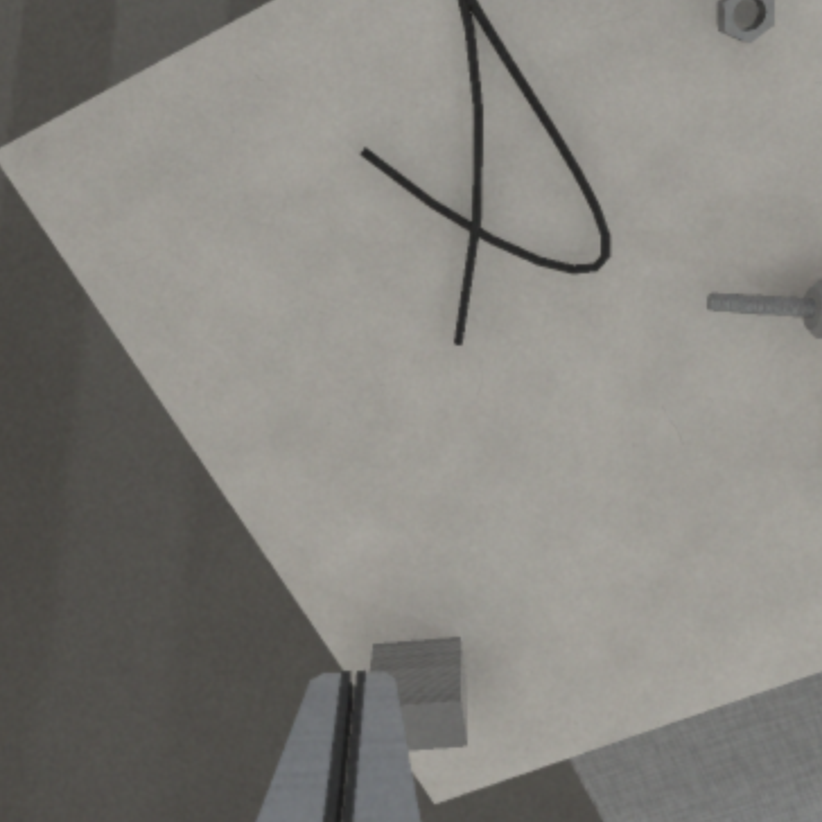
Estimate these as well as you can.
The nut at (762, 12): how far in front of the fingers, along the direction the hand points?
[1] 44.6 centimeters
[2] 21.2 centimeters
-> 2
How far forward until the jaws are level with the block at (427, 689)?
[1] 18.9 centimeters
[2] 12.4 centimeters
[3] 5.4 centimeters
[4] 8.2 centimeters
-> 1
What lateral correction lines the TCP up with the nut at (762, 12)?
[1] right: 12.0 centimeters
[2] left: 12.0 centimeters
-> 1
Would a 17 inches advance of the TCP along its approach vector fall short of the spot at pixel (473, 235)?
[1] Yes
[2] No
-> 2
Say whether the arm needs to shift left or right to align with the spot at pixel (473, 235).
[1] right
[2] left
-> 1
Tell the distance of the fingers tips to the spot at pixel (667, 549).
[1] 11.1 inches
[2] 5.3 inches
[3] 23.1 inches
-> 1
